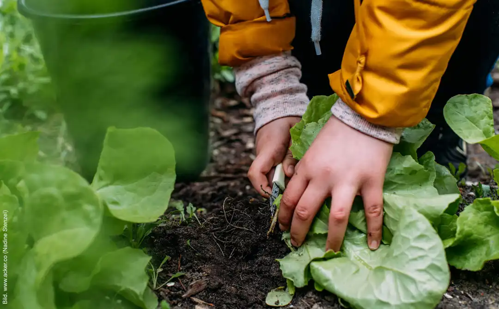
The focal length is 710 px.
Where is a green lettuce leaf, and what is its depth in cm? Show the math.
Position in the image: (58, 214)
Endpoints: (54, 166), (62, 259)
Apparent span = √((62 - 54)² + (259 - 166)²) = 93 px
Real span ≈ 8.5 cm
Distance = focal length × real span / apparent span = 710 × 8.5 / 93 = 64.9 cm
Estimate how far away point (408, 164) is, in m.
0.759
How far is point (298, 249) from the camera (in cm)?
76.6
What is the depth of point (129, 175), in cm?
70.1
